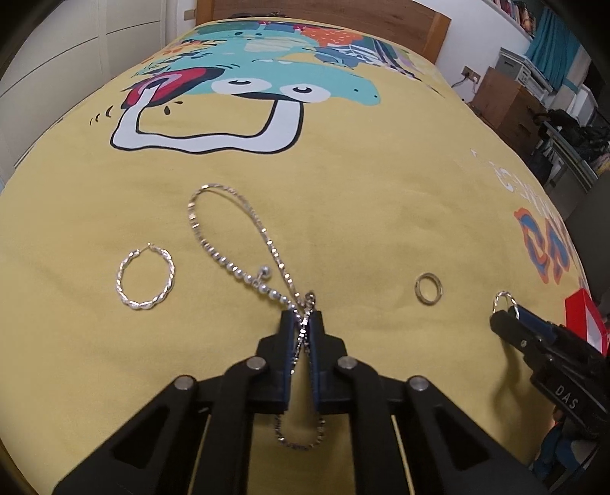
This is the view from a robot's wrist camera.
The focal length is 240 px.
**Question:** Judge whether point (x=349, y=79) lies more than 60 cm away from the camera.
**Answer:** No.

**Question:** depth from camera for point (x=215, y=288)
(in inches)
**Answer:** About 4.5 in.

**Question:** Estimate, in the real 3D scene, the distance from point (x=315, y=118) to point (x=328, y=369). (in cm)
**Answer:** About 23.0 cm.

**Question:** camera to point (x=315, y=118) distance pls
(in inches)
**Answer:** About 8.4 in.

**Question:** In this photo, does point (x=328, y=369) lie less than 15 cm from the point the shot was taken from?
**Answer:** Yes.

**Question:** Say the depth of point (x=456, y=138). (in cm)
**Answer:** About 29.3 cm.

